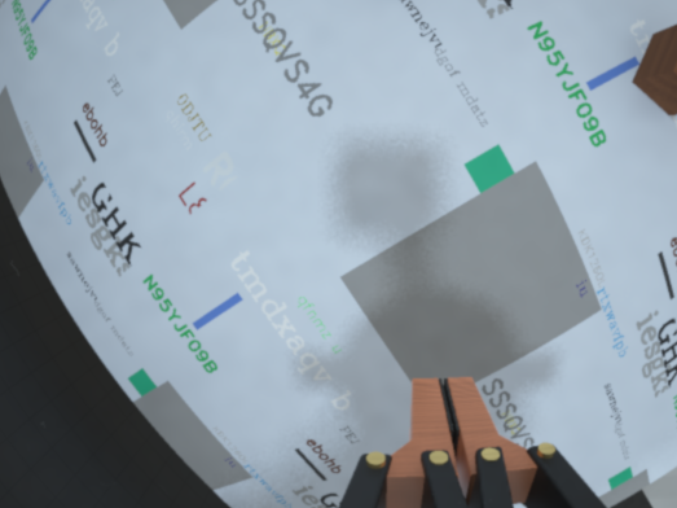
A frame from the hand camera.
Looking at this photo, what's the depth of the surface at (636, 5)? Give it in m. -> Maybe 0.132 metres.
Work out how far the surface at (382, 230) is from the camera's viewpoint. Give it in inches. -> I'd estimate 7.1 inches.
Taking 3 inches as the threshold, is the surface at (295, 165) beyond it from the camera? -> yep
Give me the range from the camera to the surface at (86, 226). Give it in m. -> Roughly 0.206 metres from the viewpoint.
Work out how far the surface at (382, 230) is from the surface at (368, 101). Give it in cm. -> Somewhere around 5.9 centimetres.
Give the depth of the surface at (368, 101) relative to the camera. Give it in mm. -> Somewhere near 168 millimetres.
